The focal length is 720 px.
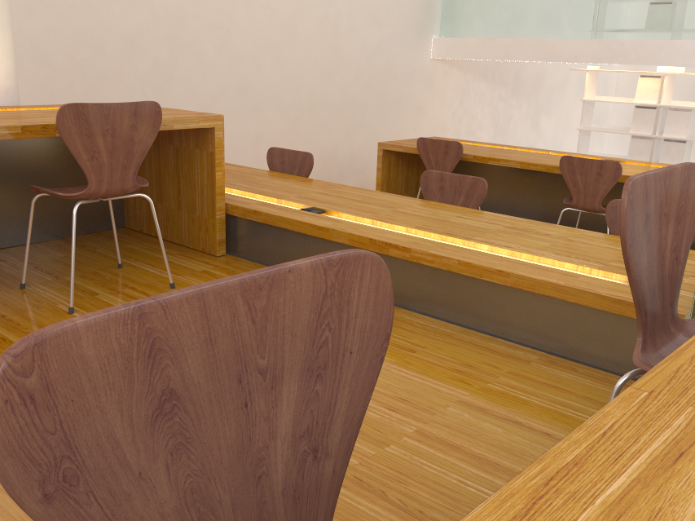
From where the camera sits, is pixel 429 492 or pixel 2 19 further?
pixel 2 19

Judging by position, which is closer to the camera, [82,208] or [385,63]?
[82,208]

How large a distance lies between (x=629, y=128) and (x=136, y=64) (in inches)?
223

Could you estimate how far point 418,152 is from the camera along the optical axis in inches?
206

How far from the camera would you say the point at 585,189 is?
174 inches

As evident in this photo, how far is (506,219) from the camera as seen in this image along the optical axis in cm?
301

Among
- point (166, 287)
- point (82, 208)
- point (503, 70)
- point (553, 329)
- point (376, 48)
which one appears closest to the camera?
point (553, 329)

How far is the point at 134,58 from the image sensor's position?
5.44m

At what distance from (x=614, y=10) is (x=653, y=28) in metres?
0.42

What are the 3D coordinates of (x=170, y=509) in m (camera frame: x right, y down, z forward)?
(-0.13, 0.19, 0.54)

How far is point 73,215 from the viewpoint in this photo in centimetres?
239

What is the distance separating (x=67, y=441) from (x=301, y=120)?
6.57m

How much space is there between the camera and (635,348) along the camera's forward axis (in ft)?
4.09

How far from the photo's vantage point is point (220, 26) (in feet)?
19.6

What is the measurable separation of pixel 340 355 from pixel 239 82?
5.87 metres

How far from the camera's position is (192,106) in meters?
5.92

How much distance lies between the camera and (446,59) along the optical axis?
8.42m

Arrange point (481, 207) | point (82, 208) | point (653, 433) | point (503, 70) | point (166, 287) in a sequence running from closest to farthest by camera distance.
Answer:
point (653, 433) → point (166, 287) → point (82, 208) → point (481, 207) → point (503, 70)

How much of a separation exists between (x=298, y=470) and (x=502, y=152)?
15.7 feet

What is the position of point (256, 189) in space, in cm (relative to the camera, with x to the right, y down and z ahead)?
(-44, -34, 348)

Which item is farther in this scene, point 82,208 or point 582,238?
point 82,208

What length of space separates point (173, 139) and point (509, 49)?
5.25m

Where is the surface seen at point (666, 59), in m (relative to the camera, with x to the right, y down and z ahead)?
(2.87, -1.80, 6.56)
